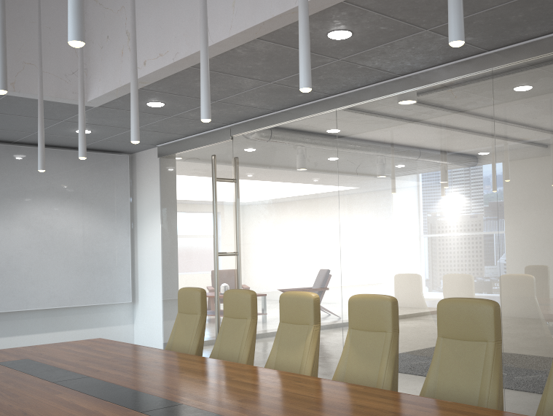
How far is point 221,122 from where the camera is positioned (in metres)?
8.76

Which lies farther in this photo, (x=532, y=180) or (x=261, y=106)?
(x=261, y=106)

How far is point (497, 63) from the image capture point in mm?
5828

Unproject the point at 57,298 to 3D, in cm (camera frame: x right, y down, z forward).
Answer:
(-339, 141, 1004)

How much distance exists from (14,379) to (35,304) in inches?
221

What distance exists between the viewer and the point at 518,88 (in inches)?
224

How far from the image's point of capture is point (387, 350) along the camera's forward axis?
14.5 ft

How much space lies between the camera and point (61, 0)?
7.31m

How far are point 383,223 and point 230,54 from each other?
240 centimetres

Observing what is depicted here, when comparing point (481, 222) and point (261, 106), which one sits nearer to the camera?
point (481, 222)

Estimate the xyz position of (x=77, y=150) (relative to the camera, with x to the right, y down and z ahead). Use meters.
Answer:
(-3.24, -0.93, 10.66)

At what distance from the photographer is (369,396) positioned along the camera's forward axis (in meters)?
3.61

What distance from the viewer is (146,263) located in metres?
10.8

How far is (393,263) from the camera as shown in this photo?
6712mm

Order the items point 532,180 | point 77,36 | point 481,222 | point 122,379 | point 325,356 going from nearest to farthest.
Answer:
point 77,36 < point 122,379 < point 532,180 < point 481,222 < point 325,356

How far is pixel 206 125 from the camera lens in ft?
29.5

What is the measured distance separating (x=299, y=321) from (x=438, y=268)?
1.82 meters

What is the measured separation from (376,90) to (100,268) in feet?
18.9

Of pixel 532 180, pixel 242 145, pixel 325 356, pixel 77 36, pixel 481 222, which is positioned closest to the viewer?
pixel 77 36

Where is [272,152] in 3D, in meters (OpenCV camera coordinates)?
(-0.05, -0.70, 8.29)

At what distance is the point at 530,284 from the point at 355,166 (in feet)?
7.78

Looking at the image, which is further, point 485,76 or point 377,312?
point 485,76

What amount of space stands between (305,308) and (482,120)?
2469 millimetres
